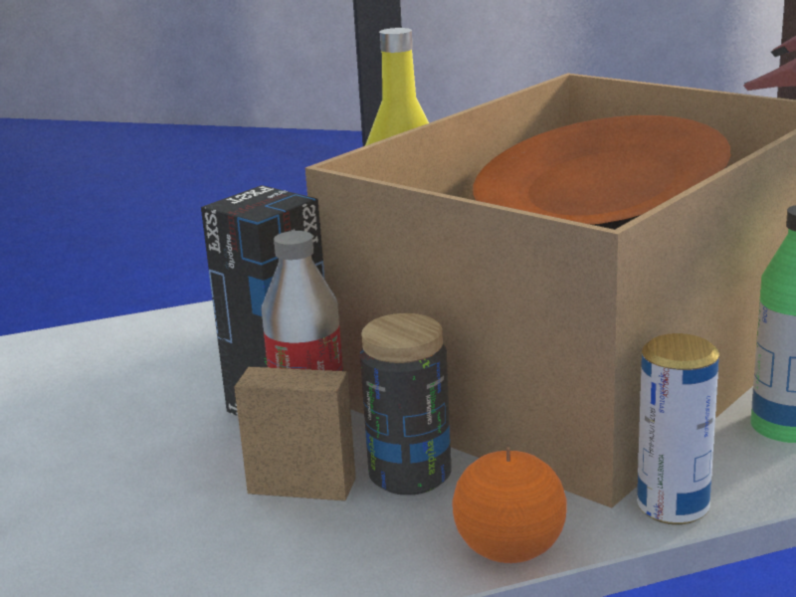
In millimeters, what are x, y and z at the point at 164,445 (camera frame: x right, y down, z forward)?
(-201, 126, 1001)

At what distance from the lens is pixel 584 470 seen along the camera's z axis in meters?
0.883

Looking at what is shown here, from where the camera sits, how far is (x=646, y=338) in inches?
33.82

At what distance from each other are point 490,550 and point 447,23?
145.13 inches

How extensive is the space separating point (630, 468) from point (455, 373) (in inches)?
6.18

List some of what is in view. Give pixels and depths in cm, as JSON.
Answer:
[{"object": "box", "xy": [296, 433], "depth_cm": 89.0}, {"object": "jar", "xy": [406, 403], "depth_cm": 87.0}]

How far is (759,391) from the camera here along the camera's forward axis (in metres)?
0.955

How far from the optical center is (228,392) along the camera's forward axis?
40.85 inches

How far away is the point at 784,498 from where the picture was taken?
0.877m

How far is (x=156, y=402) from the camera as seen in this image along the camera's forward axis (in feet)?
3.527

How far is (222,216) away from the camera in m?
0.958

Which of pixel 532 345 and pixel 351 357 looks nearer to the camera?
pixel 532 345

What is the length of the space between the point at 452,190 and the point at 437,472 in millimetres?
329

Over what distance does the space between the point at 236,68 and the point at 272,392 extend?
3919 mm

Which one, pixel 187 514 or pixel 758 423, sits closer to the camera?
pixel 187 514

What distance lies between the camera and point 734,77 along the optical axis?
4.032 m

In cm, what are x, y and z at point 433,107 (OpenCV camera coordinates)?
(13.4, -72.5, 443.1)

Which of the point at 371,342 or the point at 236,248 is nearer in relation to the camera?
the point at 371,342
